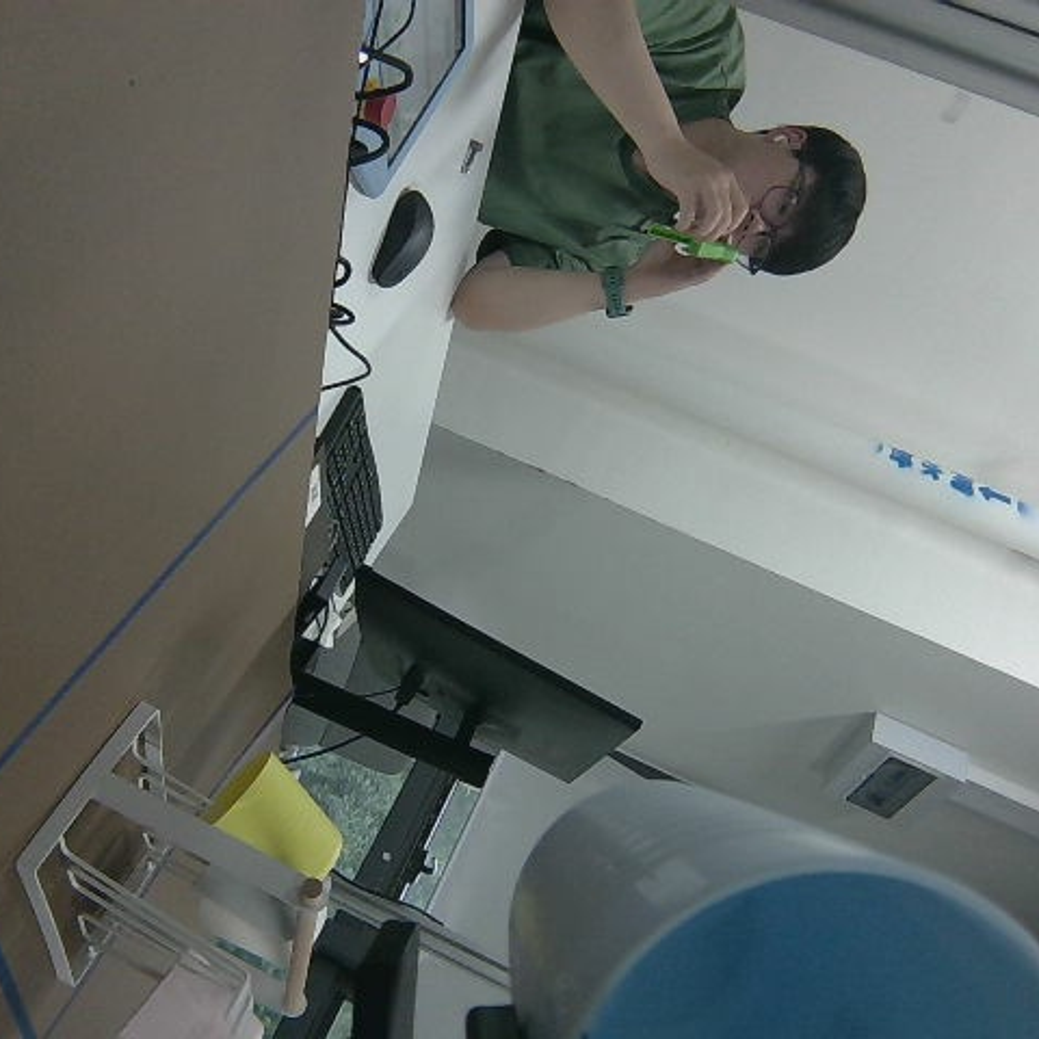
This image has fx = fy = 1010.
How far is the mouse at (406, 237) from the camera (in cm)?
106.2
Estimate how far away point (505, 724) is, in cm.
120.4
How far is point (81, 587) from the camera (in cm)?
54.2
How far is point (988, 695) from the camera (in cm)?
232.8
